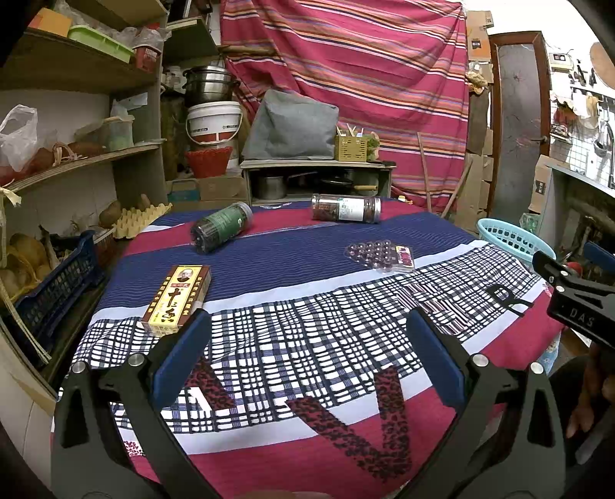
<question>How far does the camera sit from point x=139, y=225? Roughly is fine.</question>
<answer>25 inches</answer>
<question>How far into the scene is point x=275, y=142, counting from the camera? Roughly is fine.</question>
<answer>44 inches</answer>
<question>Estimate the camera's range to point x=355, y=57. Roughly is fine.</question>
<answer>44 inches</answer>
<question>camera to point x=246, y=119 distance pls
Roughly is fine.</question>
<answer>46 inches</answer>
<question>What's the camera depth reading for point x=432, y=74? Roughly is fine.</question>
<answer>49 inches</answer>
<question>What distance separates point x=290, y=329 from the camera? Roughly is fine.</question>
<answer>9 inches</answer>
